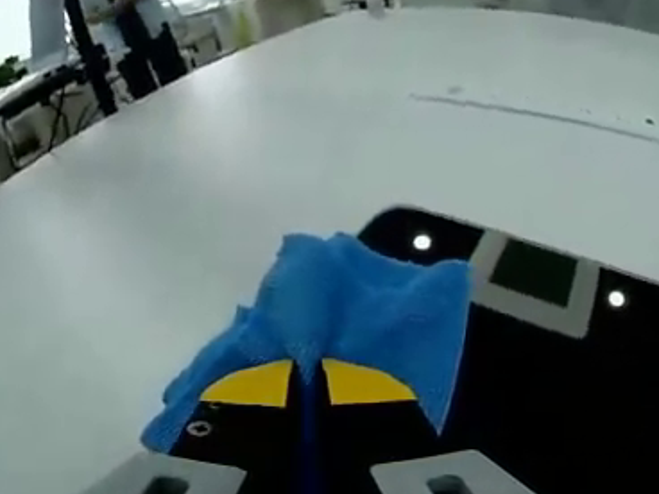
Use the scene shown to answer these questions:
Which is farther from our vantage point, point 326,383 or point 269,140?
point 269,140

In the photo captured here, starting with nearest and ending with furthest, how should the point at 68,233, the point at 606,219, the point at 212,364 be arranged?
the point at 212,364 < the point at 606,219 < the point at 68,233

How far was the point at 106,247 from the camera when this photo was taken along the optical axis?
228mm

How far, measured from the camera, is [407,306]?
129 millimetres

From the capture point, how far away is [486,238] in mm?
175

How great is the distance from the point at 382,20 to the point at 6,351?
84.1 cm

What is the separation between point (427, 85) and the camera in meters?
0.356

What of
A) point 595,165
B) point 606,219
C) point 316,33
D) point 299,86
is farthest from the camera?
point 316,33

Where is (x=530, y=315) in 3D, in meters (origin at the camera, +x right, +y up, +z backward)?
(0.083, -0.030, -0.138)

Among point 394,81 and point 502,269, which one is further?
point 394,81

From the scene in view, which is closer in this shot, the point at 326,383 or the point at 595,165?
the point at 326,383

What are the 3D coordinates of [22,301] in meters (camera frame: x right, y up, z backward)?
(-0.205, -0.046, -0.194)

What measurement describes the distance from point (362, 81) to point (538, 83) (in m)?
0.198

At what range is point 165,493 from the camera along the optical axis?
5.6 centimetres

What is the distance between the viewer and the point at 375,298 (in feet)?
0.450

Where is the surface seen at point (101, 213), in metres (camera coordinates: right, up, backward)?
(-0.184, 0.022, -0.265)

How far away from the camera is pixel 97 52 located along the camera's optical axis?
578 mm

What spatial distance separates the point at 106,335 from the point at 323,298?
0.397 ft

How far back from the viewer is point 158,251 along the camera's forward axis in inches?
8.55

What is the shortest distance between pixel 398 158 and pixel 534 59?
0.302 m

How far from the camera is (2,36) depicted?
2.300 metres

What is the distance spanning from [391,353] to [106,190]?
0.294 metres

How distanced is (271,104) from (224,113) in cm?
5.5
